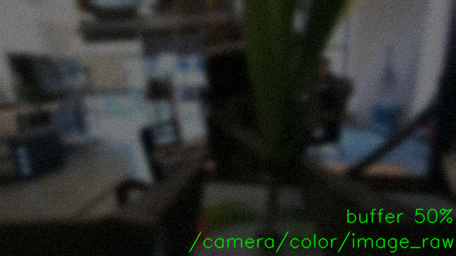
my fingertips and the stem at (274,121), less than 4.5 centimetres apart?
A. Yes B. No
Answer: A. Yes
